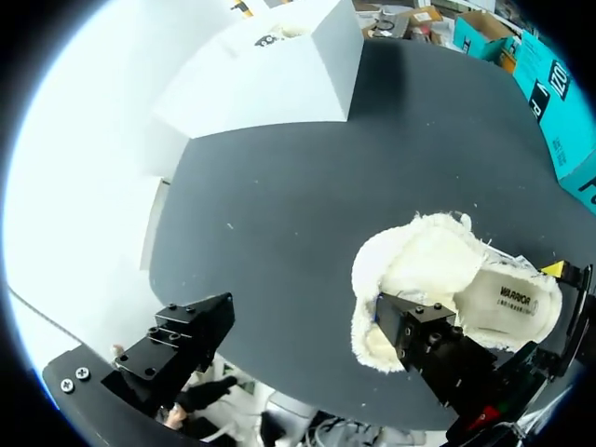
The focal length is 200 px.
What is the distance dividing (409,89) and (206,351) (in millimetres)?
369

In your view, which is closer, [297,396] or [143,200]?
[297,396]

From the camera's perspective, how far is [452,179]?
0.575ft

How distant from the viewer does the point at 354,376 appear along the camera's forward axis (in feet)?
0.569

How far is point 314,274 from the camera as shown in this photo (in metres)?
0.217

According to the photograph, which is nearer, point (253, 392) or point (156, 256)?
point (156, 256)

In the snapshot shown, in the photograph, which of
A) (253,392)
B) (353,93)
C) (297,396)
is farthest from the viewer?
(253,392)

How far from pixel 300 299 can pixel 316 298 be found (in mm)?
19

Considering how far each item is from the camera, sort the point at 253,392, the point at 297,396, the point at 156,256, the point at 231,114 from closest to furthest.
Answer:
the point at 297,396
the point at 231,114
the point at 156,256
the point at 253,392

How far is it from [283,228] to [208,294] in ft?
0.555

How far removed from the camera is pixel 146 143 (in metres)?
0.775

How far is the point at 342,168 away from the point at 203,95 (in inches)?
9.46

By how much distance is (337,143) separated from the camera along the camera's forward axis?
239 millimetres

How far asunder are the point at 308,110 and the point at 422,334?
0.272 meters

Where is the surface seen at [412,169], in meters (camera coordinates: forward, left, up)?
(0.197, -0.125, 0.070)

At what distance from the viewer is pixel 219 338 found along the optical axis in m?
0.083

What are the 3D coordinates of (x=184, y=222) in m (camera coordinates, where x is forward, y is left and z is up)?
(0.334, 0.232, 0.014)

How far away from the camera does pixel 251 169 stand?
28.6cm

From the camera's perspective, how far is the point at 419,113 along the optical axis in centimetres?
20.3

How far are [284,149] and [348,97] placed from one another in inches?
4.84

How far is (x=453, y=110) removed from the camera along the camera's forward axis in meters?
0.182

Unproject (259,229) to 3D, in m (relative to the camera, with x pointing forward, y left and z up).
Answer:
(0.258, 0.059, 0.000)
